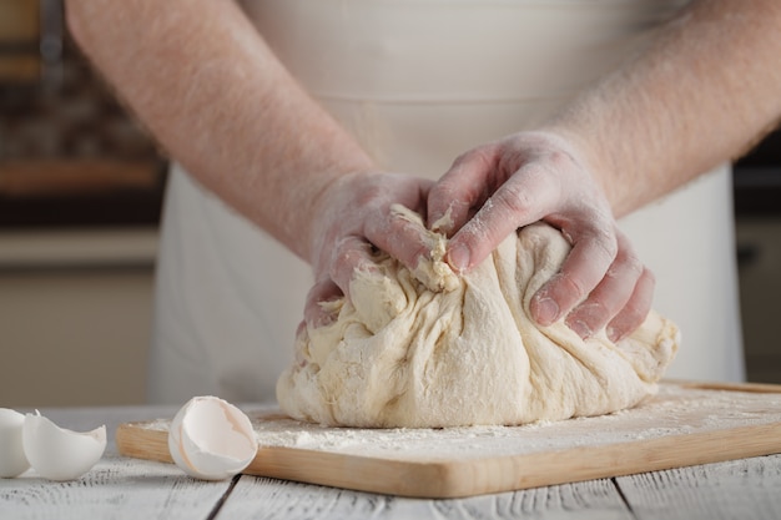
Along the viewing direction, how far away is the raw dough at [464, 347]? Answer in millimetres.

It's 996 mm away.

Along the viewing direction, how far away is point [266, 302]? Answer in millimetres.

It's 1372 mm away.

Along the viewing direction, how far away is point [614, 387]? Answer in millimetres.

It's 1034 mm away.

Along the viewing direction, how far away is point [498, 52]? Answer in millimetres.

It's 1325 mm away.

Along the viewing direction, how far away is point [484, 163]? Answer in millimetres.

It's 1052 mm away.

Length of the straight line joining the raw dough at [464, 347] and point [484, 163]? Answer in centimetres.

My estimate is 12.1 cm.

